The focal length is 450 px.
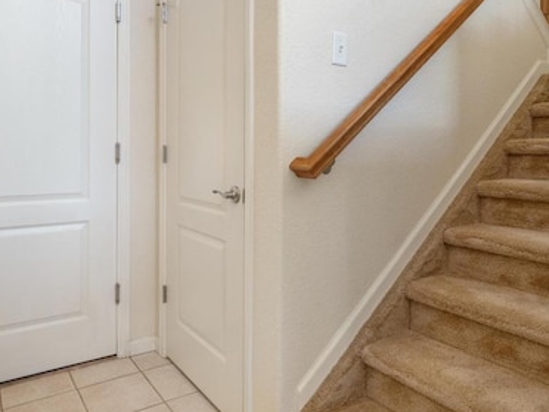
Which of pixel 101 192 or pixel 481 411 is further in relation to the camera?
pixel 101 192

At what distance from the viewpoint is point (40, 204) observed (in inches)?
81.0

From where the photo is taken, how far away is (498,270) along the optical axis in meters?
1.80

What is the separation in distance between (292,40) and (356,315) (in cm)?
101

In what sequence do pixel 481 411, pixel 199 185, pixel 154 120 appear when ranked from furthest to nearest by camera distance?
1. pixel 154 120
2. pixel 199 185
3. pixel 481 411

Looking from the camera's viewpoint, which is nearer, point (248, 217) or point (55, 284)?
point (248, 217)

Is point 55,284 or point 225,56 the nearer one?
point 225,56

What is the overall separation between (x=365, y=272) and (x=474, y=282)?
0.43 meters

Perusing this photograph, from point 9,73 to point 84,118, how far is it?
38cm

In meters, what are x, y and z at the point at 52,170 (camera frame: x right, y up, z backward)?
(-1.07, 0.17, -2.07)

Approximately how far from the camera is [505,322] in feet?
4.95

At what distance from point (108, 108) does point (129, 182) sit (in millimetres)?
392

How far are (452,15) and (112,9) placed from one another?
1604mm

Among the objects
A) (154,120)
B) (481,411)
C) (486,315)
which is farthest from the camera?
(154,120)

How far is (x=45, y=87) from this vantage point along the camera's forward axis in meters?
2.01

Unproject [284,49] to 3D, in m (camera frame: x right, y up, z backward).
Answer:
(0.03, 0.52, -1.45)

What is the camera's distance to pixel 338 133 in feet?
4.83

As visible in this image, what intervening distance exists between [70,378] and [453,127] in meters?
2.12

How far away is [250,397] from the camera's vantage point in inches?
66.4

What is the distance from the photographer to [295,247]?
1.53m

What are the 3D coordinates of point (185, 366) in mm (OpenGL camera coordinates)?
(-431, -757, -2171)

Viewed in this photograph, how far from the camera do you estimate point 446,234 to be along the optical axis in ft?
6.41

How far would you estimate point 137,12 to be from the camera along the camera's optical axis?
2.25 metres
